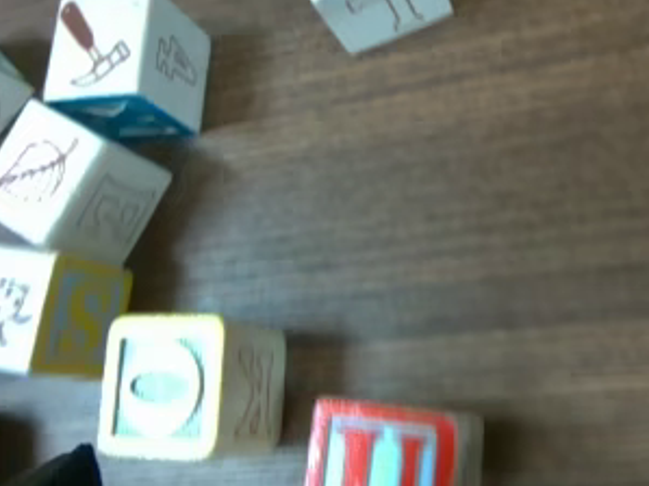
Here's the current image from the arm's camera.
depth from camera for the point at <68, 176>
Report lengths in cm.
Looks like 18.2 centimeters.
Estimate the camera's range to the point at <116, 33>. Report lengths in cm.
The point at <116, 33> sits about 18.9 centimeters away.
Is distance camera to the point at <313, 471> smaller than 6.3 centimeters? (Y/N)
N
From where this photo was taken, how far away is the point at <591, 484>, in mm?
Close to 149 millimeters.
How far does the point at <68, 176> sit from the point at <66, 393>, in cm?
6.4 centimeters or so.
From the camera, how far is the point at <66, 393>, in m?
About 0.207 meters from the camera.
